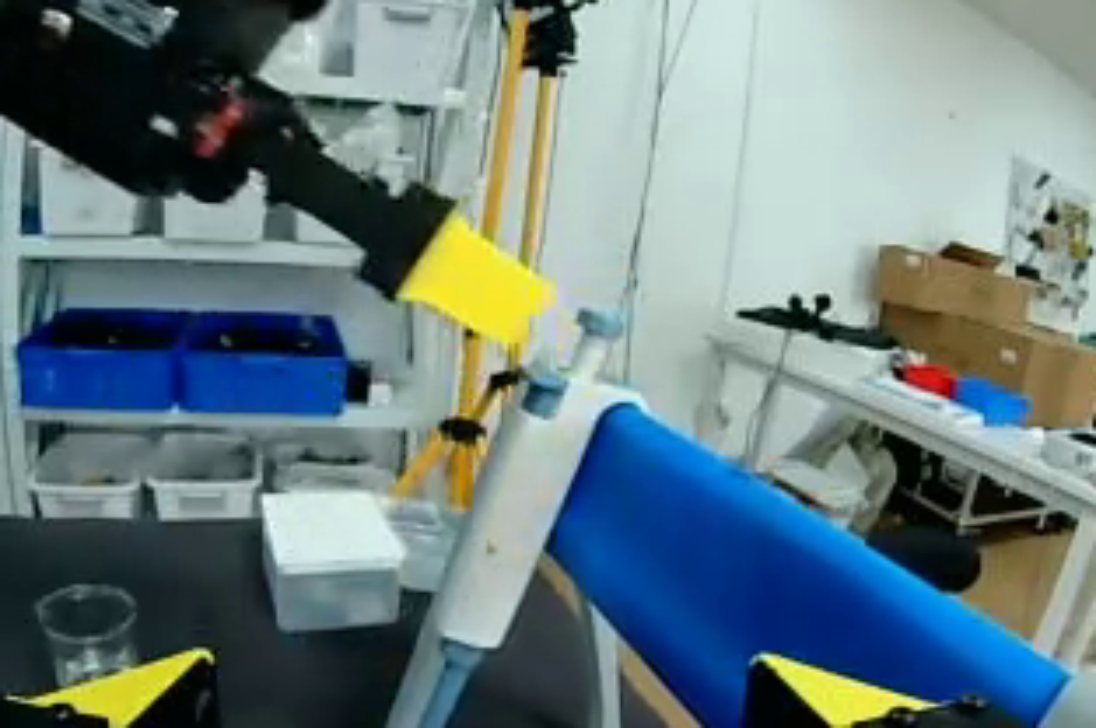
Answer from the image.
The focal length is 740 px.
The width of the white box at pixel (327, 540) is 10.8 centimeters.
